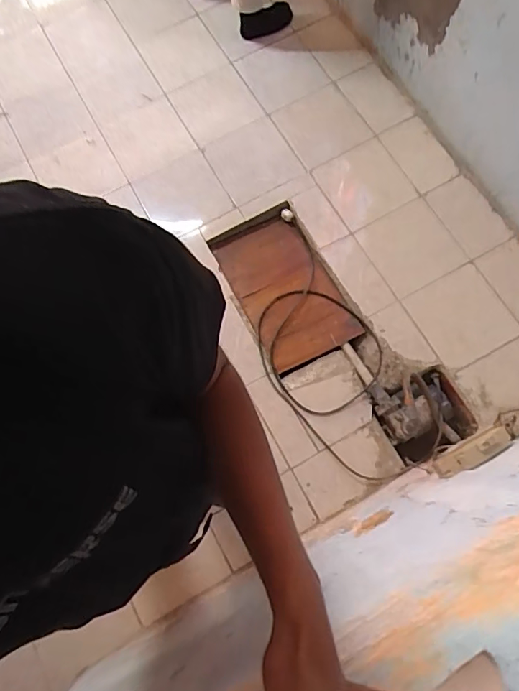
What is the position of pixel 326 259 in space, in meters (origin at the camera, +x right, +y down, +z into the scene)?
(0.235, -0.301, 1.638)

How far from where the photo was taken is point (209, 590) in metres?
1.350

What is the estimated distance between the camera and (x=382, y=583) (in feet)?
2.262

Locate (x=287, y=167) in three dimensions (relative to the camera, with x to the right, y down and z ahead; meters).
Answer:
(0.106, -0.665, 1.742)

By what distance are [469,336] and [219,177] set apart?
103.1 centimetres

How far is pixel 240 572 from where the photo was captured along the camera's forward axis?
4.534 feet

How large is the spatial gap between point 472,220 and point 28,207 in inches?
60.44

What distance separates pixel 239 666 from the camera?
0.691 metres

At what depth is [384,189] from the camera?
183.0cm

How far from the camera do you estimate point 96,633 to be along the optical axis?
1.350 meters

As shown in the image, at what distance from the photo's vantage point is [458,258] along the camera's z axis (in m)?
1.601

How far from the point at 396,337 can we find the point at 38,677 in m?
1.484

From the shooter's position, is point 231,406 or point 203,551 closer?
point 231,406

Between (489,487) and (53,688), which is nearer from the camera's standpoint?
(489,487)

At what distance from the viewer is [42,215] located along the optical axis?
1616 mm

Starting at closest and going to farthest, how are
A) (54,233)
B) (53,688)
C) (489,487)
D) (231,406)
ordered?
(231,406) → (489,487) → (53,688) → (54,233)

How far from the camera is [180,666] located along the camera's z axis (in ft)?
2.751

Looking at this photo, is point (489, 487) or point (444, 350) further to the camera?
point (444, 350)

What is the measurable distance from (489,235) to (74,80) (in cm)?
172.3

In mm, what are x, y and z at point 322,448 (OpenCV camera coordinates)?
(195, 320, 1453)

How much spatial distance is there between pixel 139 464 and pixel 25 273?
84.9cm

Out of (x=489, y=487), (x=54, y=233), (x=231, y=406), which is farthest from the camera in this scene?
(x=54, y=233)

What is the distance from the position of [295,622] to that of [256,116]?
1.812 metres
